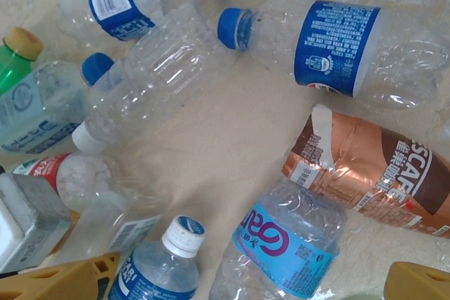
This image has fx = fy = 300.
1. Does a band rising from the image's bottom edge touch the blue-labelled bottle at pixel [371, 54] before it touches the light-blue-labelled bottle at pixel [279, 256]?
no
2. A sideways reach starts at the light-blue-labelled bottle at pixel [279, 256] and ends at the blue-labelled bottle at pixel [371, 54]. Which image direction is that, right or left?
right
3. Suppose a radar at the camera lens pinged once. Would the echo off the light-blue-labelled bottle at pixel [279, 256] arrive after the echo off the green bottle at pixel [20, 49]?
no
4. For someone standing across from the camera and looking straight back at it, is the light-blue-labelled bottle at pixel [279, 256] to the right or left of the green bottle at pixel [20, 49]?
left
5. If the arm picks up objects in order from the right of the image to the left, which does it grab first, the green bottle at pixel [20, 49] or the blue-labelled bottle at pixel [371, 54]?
the blue-labelled bottle
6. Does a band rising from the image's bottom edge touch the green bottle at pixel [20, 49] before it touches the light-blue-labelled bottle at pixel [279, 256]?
no
